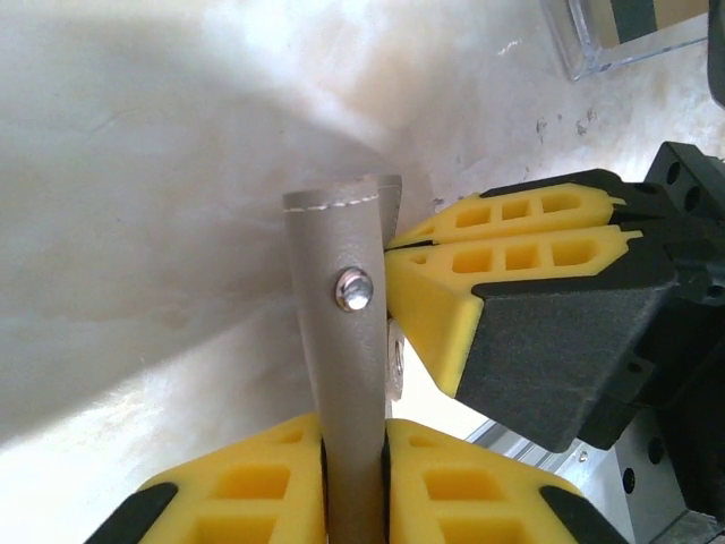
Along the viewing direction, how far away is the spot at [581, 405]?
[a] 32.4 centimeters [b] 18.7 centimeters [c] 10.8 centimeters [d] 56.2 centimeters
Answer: [c]
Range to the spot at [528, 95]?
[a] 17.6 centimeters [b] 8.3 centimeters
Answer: [a]
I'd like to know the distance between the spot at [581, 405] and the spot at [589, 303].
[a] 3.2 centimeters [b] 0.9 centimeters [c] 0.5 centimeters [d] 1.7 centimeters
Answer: [a]
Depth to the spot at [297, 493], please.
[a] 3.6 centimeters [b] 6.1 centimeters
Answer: [b]
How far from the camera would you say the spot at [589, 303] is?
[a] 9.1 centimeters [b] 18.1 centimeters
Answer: [a]
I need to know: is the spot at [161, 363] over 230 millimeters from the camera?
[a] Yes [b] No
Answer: [b]
